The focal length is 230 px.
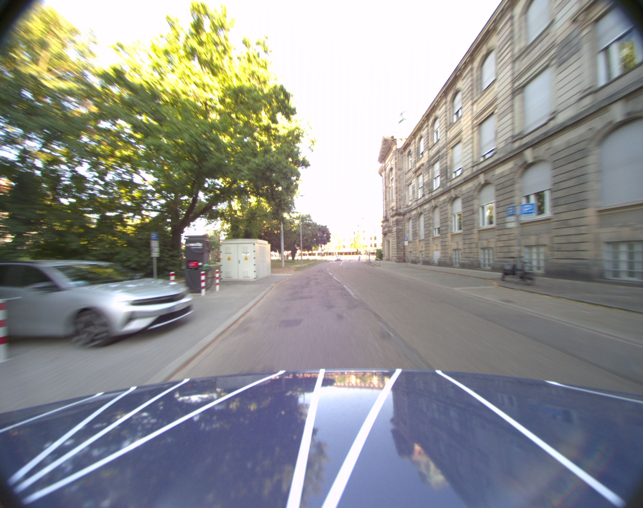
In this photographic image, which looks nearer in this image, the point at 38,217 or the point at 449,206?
the point at 38,217

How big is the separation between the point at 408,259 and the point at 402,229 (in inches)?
167

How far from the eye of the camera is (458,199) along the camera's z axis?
18668 millimetres

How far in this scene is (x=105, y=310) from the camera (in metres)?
3.70

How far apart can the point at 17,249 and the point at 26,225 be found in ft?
2.73

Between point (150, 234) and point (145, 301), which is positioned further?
point (150, 234)

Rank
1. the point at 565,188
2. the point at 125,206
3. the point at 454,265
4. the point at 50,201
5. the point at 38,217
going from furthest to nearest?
the point at 454,265
the point at 125,206
the point at 565,188
the point at 50,201
the point at 38,217

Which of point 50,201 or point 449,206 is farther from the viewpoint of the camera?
point 449,206

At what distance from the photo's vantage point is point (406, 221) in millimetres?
29864

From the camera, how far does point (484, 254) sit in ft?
50.9

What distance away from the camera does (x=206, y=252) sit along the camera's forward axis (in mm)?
9220

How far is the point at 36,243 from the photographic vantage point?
6.88 meters

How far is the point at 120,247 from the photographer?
35.3 feet

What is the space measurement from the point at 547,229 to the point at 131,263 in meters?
21.4

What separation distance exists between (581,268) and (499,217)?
5308 mm

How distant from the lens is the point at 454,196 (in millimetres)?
18475

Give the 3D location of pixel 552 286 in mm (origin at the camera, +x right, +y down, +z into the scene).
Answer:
(9743, 1263, 9583)

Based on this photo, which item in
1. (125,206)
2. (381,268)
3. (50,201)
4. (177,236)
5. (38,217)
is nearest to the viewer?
(38,217)

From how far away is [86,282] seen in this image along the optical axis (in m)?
5.20

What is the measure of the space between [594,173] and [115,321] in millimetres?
15753

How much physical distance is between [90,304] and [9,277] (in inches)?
65.4

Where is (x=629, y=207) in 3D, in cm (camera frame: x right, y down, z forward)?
(1088, -172, 801)

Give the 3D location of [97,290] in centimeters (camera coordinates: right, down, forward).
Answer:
(-441, 66, 441)
